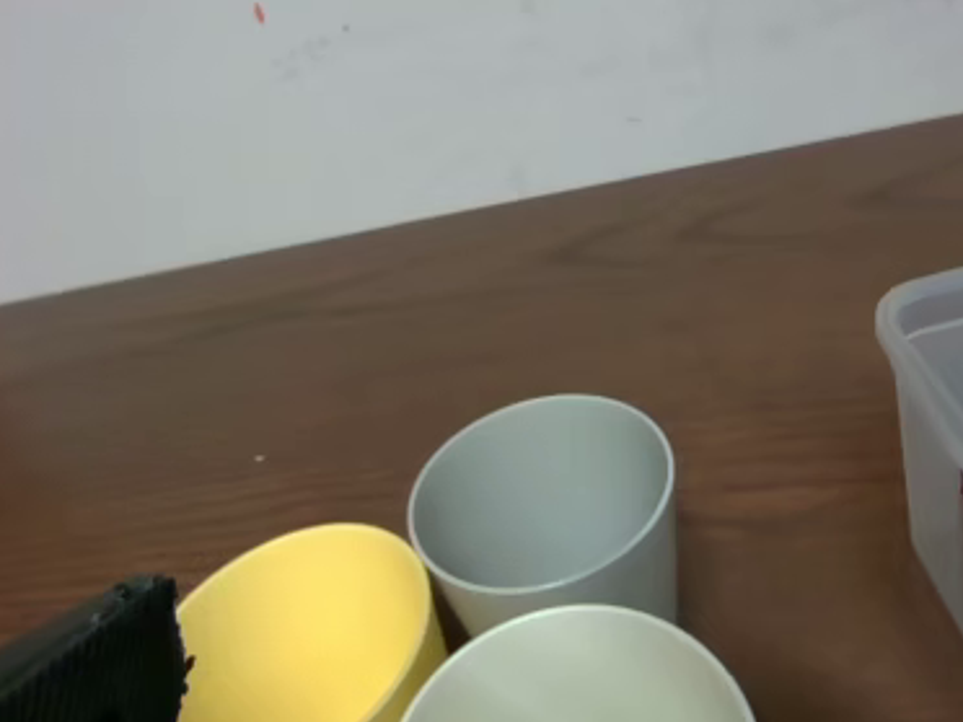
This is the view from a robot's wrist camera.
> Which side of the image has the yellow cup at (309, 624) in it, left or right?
left
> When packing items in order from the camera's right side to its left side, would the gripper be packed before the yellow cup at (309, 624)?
yes
